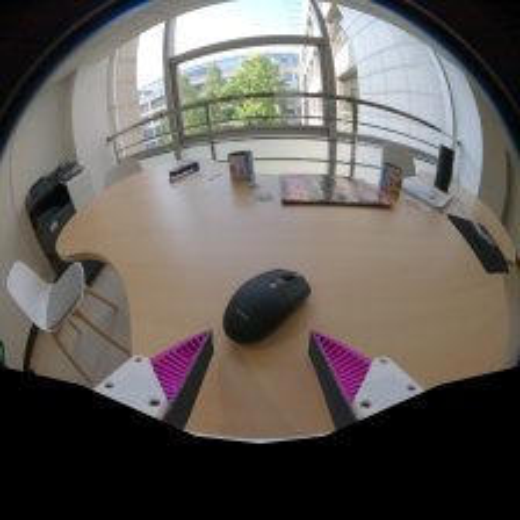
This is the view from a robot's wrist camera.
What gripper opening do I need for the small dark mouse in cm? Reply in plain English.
The width of the small dark mouse is 5.4 cm.
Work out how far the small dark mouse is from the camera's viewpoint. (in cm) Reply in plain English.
Along the camera's viewing axis, the small dark mouse is 20.4 cm out.
